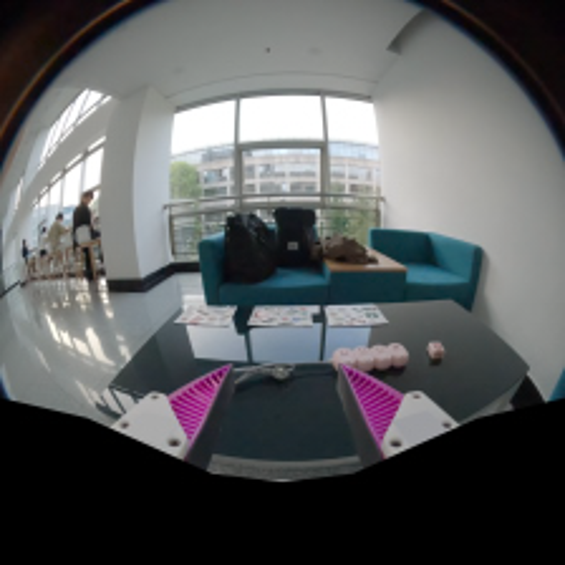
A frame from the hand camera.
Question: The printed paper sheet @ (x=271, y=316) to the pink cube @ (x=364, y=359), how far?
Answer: Estimated: 377 mm.

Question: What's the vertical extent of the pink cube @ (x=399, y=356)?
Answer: I'd say 35 mm.

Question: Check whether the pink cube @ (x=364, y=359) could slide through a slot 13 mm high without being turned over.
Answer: No

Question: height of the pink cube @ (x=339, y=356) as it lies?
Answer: Its top is 34 mm up.

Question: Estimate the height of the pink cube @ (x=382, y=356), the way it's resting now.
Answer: It stands 33 mm high.

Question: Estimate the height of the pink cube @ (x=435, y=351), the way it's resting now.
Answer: Its top is 28 mm up.

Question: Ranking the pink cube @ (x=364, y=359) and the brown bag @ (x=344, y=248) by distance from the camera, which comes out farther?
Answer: The brown bag lies farther out.

